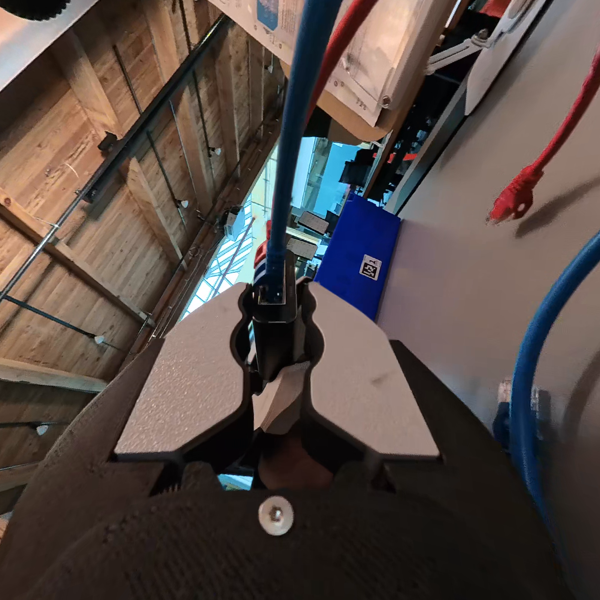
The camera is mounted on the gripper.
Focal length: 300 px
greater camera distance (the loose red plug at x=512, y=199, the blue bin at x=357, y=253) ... blue bin
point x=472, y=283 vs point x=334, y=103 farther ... point x=334, y=103
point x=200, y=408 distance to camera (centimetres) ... 7.0
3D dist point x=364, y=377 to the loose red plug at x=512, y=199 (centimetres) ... 16.3
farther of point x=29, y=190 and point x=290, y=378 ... point x=29, y=190
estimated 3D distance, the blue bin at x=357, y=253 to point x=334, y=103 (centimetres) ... 22.3
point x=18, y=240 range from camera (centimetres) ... 257.9
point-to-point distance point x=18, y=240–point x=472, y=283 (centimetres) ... 362.3
